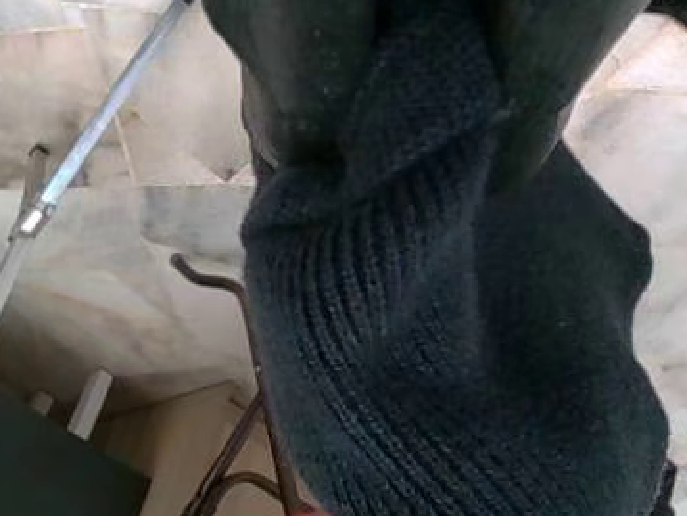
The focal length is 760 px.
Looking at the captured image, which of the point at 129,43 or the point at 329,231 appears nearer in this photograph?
the point at 329,231

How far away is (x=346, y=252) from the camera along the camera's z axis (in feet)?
0.212

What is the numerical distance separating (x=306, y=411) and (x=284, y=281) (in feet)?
0.039

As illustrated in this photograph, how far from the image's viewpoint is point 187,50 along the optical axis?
1087mm

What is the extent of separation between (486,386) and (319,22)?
0.036 m

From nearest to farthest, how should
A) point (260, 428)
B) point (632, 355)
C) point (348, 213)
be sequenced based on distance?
point (348, 213) → point (632, 355) → point (260, 428)

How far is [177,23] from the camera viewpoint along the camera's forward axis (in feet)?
3.470

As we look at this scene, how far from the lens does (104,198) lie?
52.97 inches

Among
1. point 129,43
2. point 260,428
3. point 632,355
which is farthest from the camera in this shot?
point 260,428

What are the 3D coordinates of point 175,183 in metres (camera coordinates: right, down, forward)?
(-0.279, -0.125, 1.288)

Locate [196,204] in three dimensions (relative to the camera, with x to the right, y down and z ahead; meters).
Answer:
(-0.250, -0.092, 1.320)

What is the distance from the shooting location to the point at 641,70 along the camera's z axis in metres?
1.011

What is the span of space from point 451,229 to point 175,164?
123.2 centimetres

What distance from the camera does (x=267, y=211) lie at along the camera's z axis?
0.071 m

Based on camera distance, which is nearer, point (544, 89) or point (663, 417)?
point (544, 89)

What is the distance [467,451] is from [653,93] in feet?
3.562

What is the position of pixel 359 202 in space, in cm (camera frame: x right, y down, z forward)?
(0.1, -0.5, 6.5)

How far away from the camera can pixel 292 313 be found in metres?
0.067

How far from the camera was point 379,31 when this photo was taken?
0.064 meters

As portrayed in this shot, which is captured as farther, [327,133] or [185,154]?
[185,154]

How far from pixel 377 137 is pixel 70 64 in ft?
3.889

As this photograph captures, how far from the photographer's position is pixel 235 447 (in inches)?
40.61

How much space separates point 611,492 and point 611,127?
109.9cm
